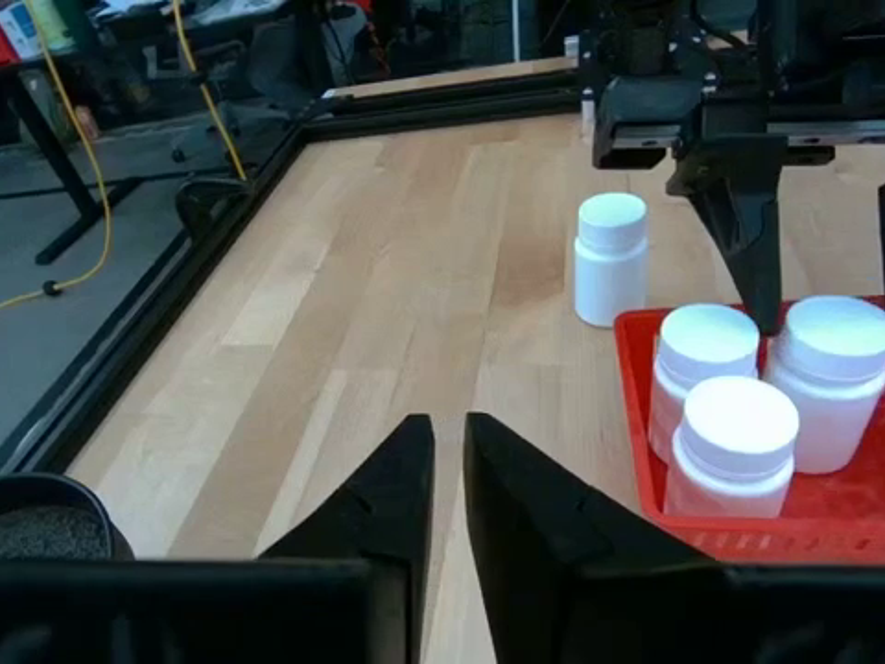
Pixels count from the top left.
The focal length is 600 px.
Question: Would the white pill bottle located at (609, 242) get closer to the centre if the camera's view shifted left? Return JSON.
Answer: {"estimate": "no"}

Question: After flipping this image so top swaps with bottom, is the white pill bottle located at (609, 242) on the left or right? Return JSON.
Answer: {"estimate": "right"}

